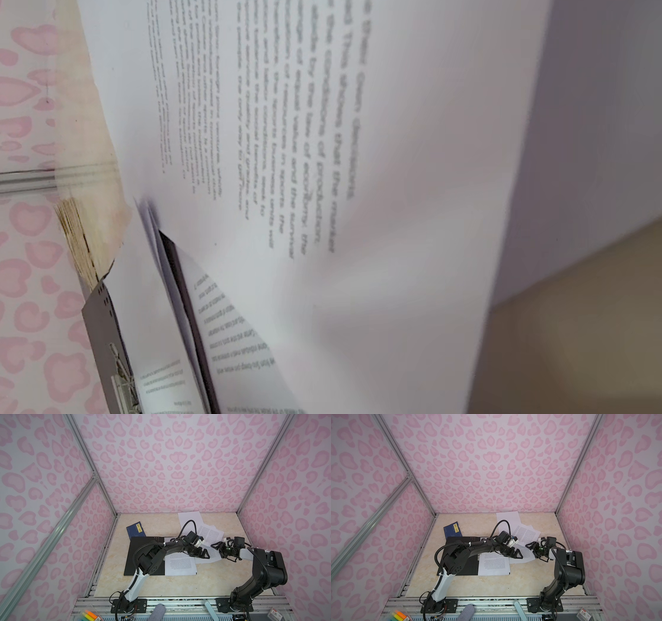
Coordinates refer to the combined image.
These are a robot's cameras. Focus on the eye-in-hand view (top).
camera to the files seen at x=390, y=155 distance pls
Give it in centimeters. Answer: 9 centimeters
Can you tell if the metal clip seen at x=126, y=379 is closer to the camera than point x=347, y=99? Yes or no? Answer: No
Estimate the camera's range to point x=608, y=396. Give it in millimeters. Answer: 67 millimeters
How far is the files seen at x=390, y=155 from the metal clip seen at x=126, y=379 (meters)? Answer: 0.41 meters
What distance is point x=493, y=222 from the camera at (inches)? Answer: 3 inches
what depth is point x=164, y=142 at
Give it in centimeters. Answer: 21 centimeters
